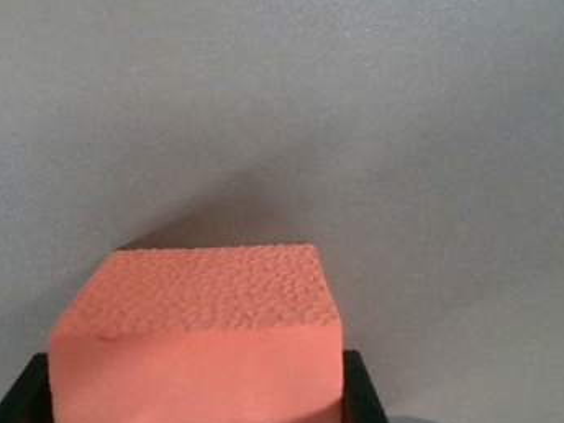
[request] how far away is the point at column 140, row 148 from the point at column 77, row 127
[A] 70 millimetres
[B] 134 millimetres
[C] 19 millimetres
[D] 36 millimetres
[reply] C
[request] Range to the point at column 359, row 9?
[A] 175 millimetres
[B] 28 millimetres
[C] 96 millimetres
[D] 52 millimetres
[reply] A
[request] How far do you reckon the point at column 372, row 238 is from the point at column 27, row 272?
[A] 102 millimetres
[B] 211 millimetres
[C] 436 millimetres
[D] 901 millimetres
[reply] A
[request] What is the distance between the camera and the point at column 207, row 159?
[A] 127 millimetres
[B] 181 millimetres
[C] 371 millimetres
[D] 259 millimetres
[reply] B
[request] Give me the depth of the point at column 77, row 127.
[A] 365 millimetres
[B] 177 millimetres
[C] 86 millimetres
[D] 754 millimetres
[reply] B
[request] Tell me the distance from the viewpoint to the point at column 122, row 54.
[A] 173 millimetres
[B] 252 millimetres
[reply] A
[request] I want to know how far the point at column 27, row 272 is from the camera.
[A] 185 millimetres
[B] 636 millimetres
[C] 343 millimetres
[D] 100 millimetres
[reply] A
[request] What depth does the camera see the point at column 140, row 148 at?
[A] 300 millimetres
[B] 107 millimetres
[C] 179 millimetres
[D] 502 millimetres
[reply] C
